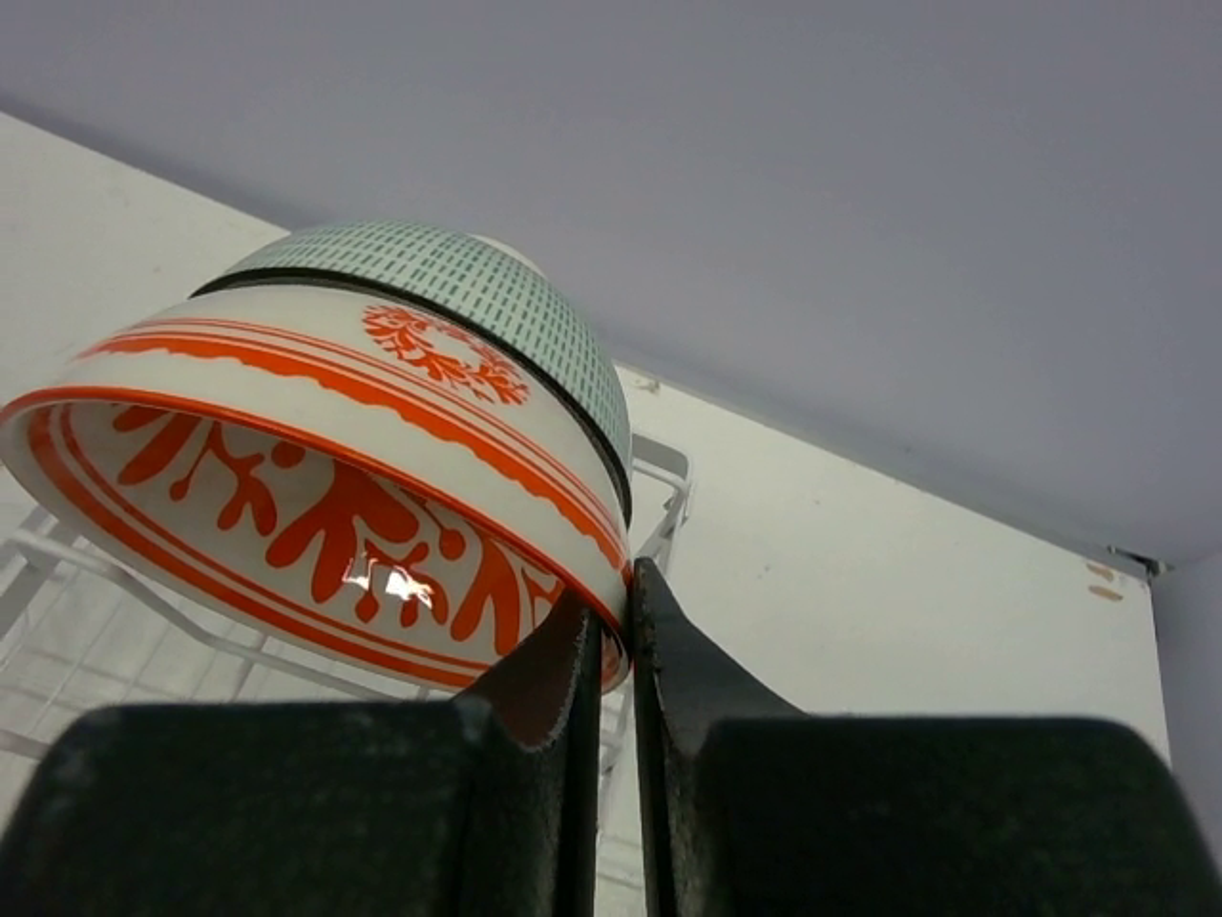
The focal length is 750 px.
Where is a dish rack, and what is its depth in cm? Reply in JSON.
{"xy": [96, 635], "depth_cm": 38.6}
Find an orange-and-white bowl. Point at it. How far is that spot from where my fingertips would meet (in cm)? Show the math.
Where the fingertips would meet: at (619, 561), depth: about 14.9 cm
Orange-and-white bowl: at (287, 390), depth: about 10.2 cm
Forward = object depth - fingertip depth = 10.2 - 14.9 = -4.7 cm
Right of the fingertips: about -4.5 cm
Down from the fingertips: about -2.9 cm
Straight-line distance = sqrt(forward^2 + right^2 + down^2) = sqrt((-4.7)^2 + (-4.5)^2 + (-2.9)^2) = 7.1 cm
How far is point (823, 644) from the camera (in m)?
0.51
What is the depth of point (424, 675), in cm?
18.8
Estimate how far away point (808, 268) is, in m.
0.48
